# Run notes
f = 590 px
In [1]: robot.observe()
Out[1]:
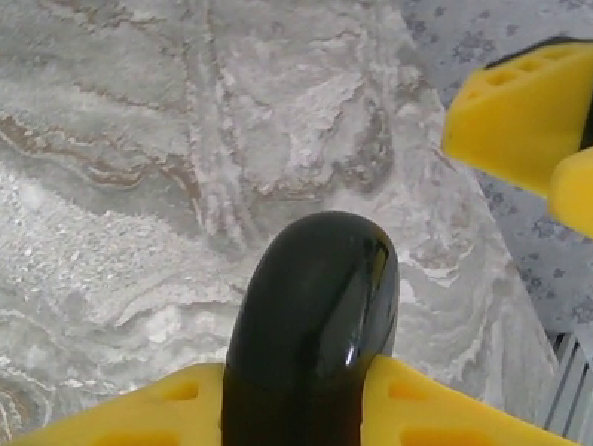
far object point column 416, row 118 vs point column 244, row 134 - Point column 416, row 118
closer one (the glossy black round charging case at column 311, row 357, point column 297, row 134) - The glossy black round charging case at column 311, row 357
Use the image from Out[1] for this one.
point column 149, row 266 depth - 310 millimetres
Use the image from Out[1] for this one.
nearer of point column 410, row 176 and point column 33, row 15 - Point column 33, row 15
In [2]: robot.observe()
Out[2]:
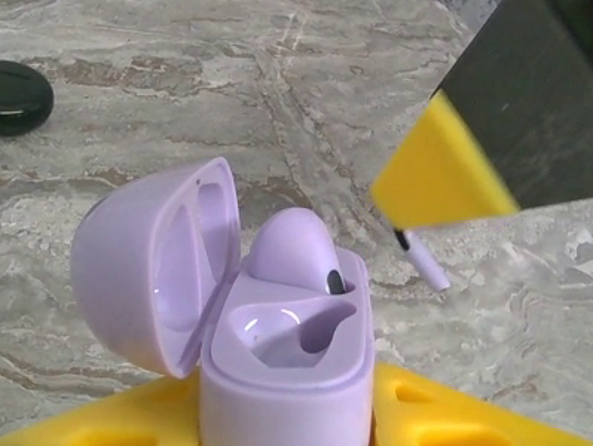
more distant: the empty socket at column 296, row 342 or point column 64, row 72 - Point column 64, row 72
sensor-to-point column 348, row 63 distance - 481 millimetres
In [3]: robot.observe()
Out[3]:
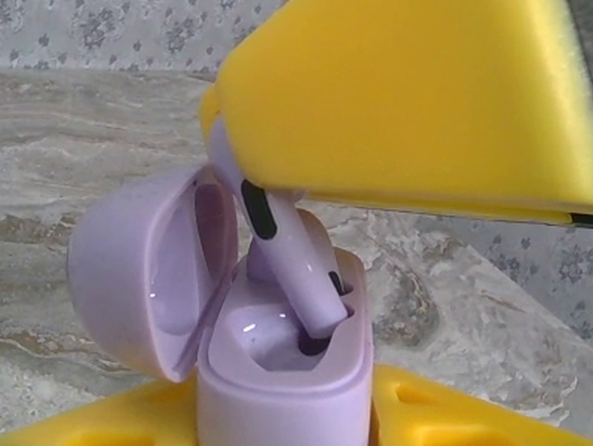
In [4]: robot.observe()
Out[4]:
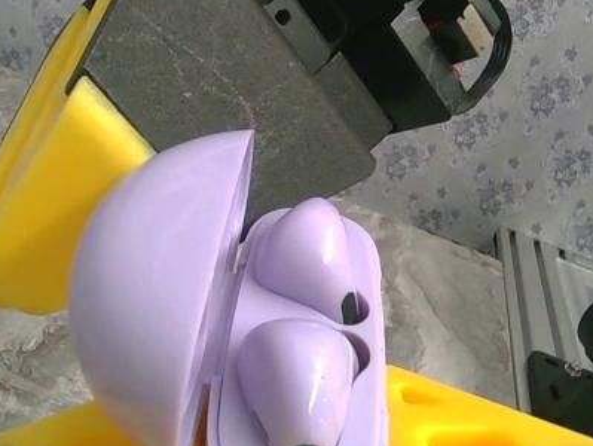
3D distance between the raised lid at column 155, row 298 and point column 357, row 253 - 34 millimetres
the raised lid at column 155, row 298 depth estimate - 58 millimetres
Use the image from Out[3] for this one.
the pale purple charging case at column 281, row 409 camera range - 60 millimetres
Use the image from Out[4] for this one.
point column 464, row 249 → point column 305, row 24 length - 549 millimetres
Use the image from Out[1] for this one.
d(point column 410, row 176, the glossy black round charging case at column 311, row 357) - 483 millimetres
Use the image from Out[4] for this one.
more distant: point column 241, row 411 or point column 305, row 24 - Point column 305, row 24
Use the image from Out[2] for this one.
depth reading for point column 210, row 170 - 86 millimetres
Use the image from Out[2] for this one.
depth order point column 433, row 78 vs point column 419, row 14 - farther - Point column 419, row 14
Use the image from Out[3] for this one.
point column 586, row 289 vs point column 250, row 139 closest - Point column 250, row 139
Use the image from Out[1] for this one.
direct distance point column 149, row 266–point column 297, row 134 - 174 millimetres
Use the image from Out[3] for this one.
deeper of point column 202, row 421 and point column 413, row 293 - Point column 413, row 293
